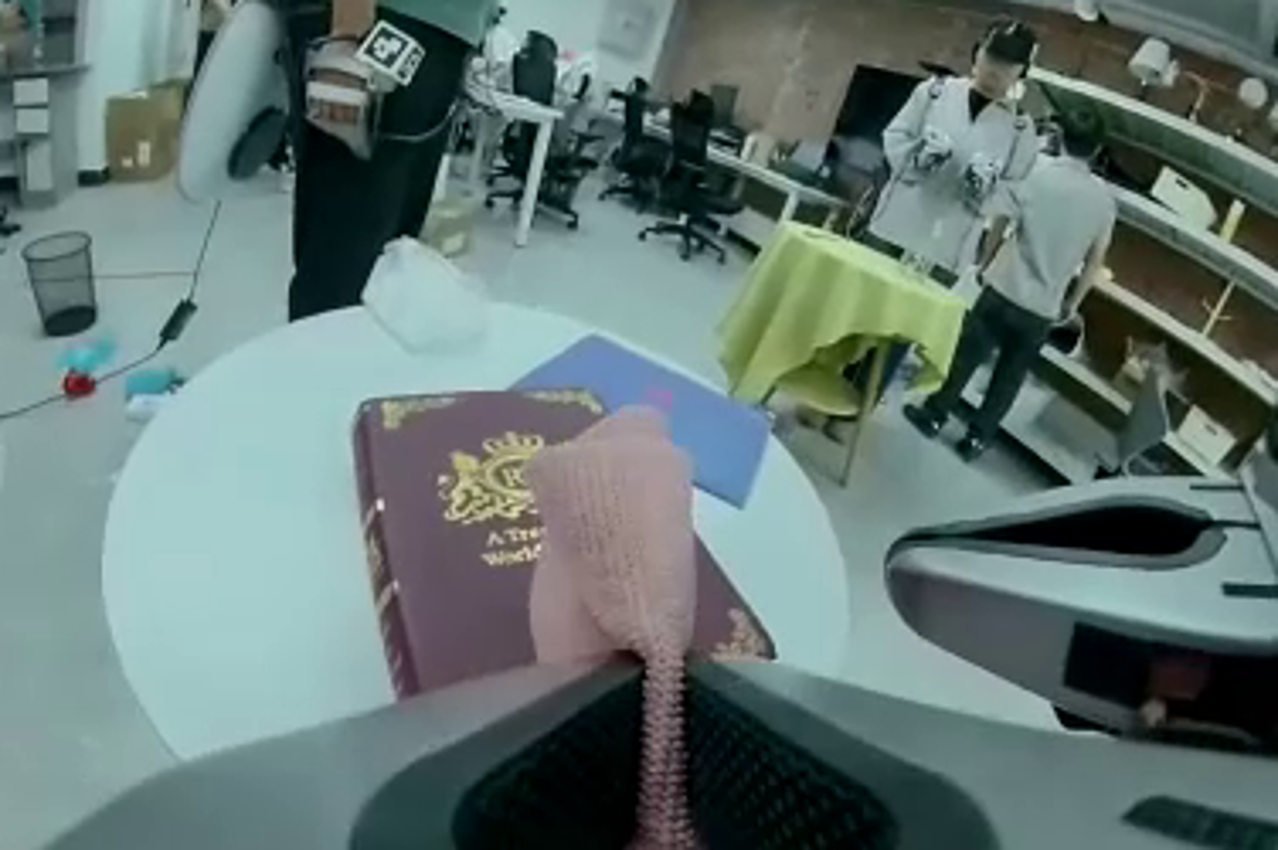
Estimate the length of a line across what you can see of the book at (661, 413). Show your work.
Physical size ≈ 21.2 cm
Edges: (551, 358), (760, 463)
Apparent size = sqrt((760 - 551)^2 + (463 - 358)^2) = 234 px
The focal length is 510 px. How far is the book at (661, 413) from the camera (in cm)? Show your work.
Distance from the camera = focal length * physical size / apparent size = 510 * 21.2 / 234 = 46.2 cm
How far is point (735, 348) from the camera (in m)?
1.532
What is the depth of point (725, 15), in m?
4.367
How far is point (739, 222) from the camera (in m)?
4.310
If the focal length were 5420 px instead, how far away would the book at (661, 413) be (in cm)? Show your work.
Distance from the camera = focal length * physical size / apparent size = 5420 * 21.2 / 234 = 491.0 cm
